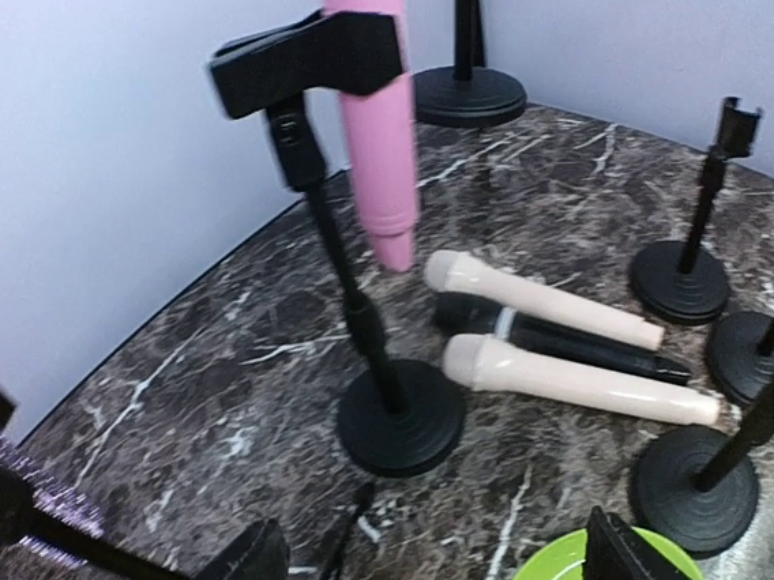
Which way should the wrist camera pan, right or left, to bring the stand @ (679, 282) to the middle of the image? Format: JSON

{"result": "right"}

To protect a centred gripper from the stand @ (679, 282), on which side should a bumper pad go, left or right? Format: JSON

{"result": "right"}

